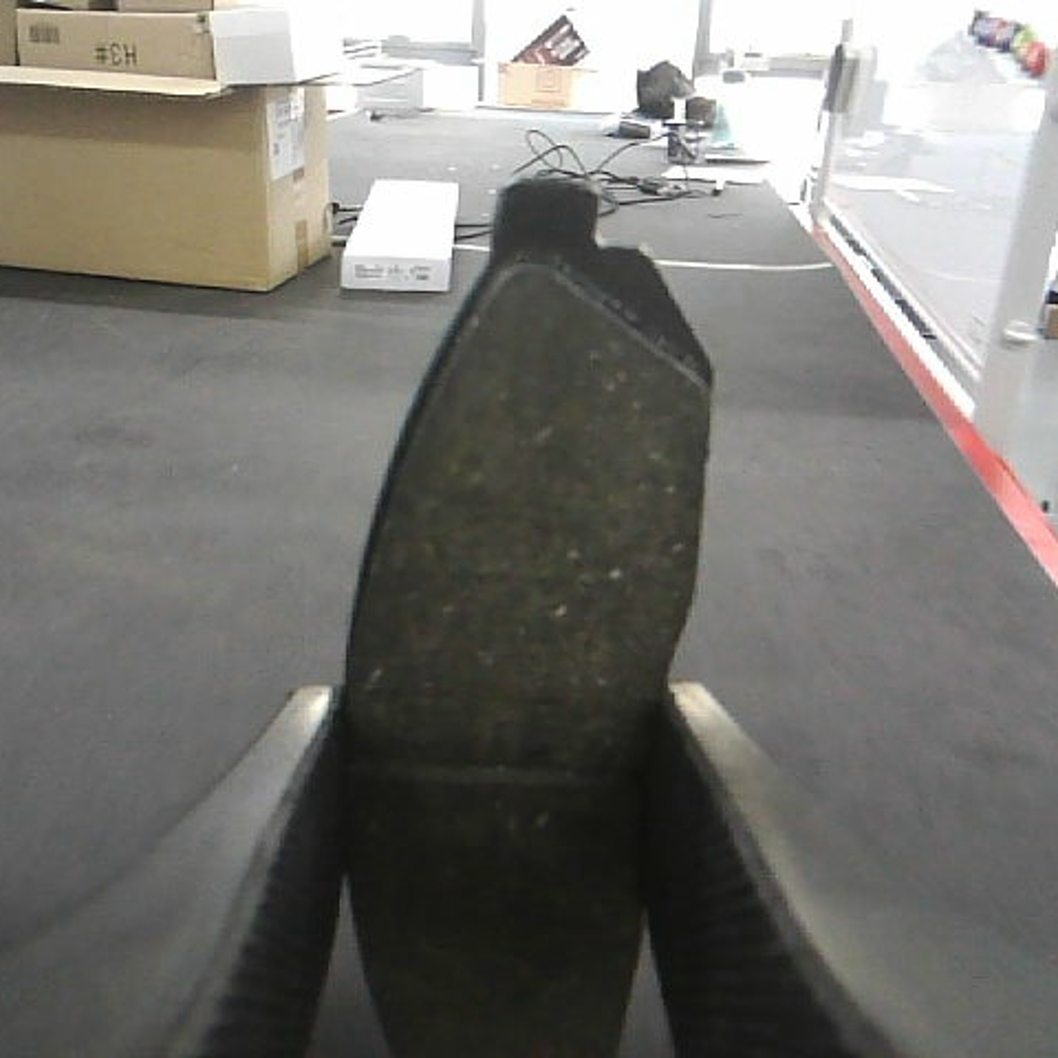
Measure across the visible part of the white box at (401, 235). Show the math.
Real size ≈ 14.4 cm
Opposite edges: (351, 233), (454, 238)
Size in the image = √((454 − 351)² + (238 − 233)²) = 103 px
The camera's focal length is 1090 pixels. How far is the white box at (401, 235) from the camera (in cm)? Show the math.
Distance from the camera = focal length × real size ÷ size in the image = 1090 × 14.4 ÷ 103 = 152.4 cm
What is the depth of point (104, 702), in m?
0.59
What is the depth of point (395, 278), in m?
1.42
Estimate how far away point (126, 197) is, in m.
1.36
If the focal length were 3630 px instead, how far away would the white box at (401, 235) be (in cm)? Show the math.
Distance from the camera = focal length × real size ÷ size in the image = 3630 × 14.4 ÷ 103 = 507.5 cm
